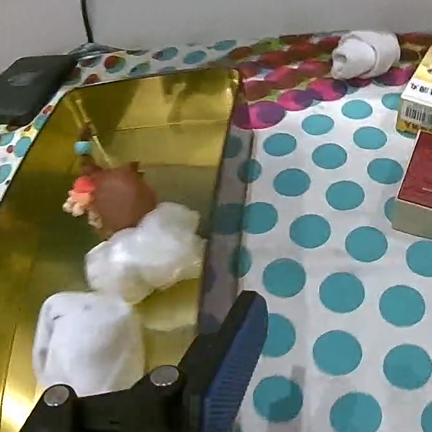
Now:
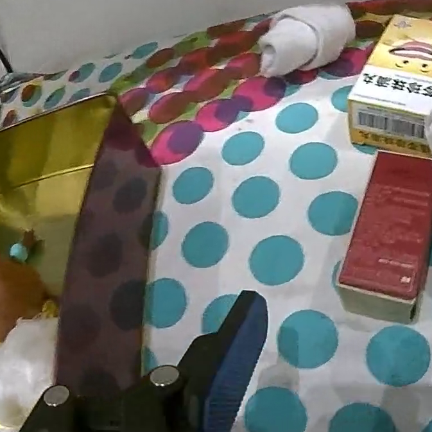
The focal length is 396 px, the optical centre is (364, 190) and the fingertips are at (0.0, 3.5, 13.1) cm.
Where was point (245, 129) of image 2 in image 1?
[318, 112]
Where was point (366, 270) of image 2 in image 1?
[414, 192]
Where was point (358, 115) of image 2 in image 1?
[406, 109]
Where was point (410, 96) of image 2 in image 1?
out of view
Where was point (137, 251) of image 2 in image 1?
[236, 184]
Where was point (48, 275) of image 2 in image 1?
[160, 190]
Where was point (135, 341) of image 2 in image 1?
[233, 242]
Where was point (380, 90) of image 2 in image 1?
[421, 95]
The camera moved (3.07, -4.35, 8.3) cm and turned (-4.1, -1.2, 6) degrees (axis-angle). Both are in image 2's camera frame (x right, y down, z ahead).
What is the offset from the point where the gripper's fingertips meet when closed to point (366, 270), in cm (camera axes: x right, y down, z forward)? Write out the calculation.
Match in image 1: (414, 192)
Lens distortion: small
Corrected for the turn = (414, 192) rotated by (4.1, 1.2, -6) degrees = (421, 158)
Shift in y = 158 − 270 = -112 px
Pixels from centre = 158 − 190 = -32 px
Depth = (focal length × move down − pixels from centre × move ahead) ÷ shift = (396 × (-4.35) − (-32) × 8.3) ÷ (-112) = (-1722.6 − (-265.6)) ÷ (-112) = -1457 ÷ (-112) = 13.0 cm
Right of the camera = (x − centre x) × depth ÷ focal length = (366 − 364) × 13.0 ÷ 396 = 0.1 cm
Down from the camera = (y − centre y) × depth ÷ focal length = (270 − 190) × 13.0 ÷ 396 = 2.6 cm
From the fingertips = (right, down, depth) − fingertips = (0.1, 2.6, 13.0) − (0.0, 3.5, 13.1) = (0.1, -0.9, -0.1) cm
Between the fingers? yes
